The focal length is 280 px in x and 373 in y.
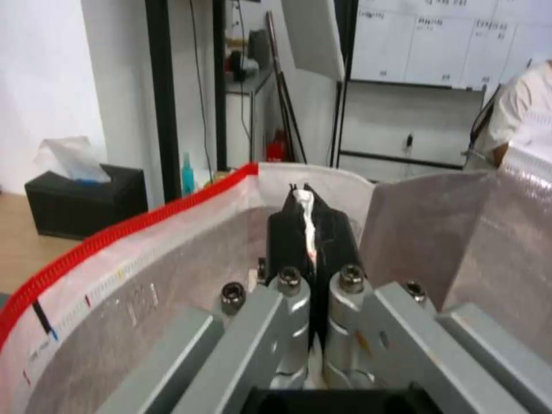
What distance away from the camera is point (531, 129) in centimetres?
19.4

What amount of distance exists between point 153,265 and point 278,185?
0.103 m

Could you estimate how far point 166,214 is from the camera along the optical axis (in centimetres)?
18.1

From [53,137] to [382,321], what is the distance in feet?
2.810

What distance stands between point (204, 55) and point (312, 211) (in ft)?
3.984

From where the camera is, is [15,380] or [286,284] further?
[15,380]

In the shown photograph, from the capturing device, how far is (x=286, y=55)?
2.635 metres

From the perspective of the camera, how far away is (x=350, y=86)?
8.670 ft

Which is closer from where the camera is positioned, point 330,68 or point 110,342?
point 110,342

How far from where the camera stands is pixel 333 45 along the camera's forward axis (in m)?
1.406

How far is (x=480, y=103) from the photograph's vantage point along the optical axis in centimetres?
255.6

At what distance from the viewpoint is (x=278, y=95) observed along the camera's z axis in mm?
2705

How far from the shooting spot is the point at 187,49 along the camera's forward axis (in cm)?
103.8

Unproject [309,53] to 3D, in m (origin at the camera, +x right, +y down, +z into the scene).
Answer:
(0.198, -0.691, 1.684)

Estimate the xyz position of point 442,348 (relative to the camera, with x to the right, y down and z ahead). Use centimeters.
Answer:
(3.8, 2.5, 6.3)

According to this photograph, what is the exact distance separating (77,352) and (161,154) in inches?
28.23

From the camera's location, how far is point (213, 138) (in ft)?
4.556

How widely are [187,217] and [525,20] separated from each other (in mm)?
3050

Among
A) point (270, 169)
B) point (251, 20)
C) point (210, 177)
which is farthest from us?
point (251, 20)

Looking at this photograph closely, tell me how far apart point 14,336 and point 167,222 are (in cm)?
8.2

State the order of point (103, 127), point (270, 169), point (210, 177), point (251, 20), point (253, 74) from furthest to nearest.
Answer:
point (251, 20) → point (253, 74) → point (210, 177) → point (103, 127) → point (270, 169)

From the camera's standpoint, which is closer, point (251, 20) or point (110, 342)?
point (110, 342)

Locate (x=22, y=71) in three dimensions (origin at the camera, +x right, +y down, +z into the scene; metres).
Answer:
(-0.585, -0.232, 0.636)
